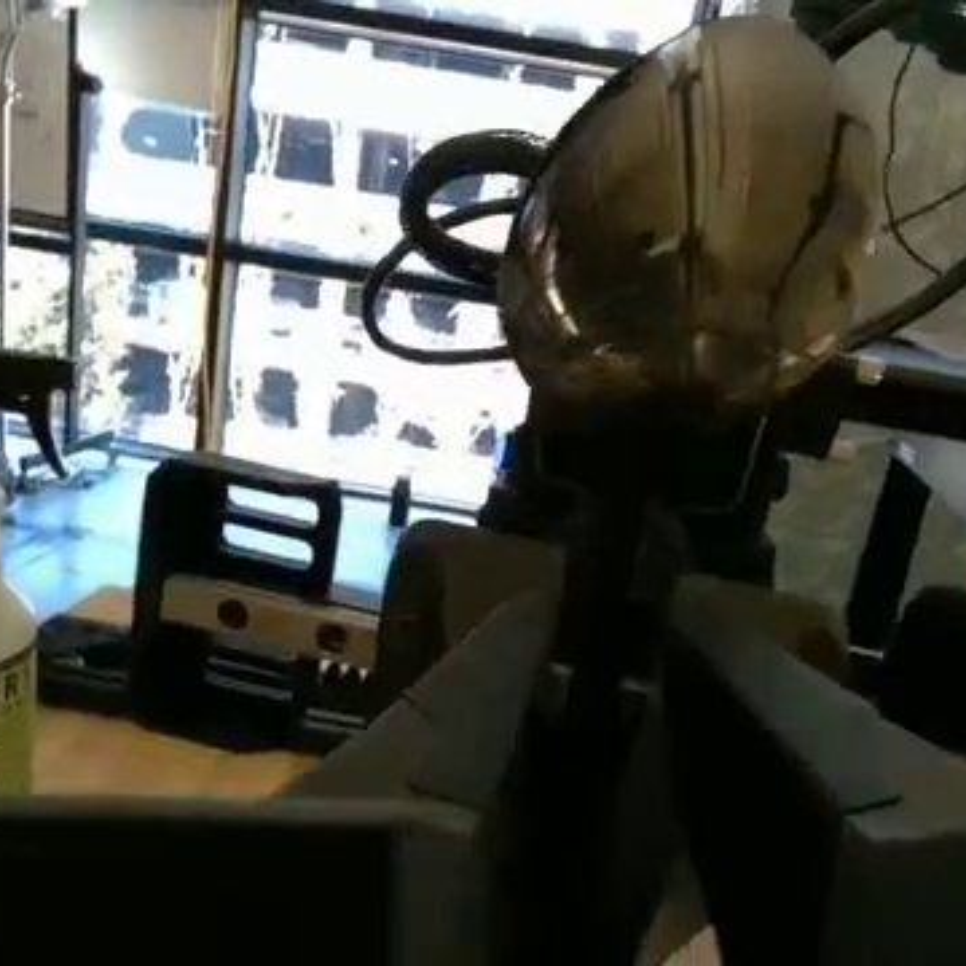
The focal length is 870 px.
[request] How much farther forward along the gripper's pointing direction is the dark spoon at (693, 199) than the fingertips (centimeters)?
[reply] 0.9cm
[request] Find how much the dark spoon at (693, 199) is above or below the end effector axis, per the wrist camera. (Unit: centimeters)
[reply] up: 5.3cm
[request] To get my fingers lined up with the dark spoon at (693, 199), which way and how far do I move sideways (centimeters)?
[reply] right: 0.9cm
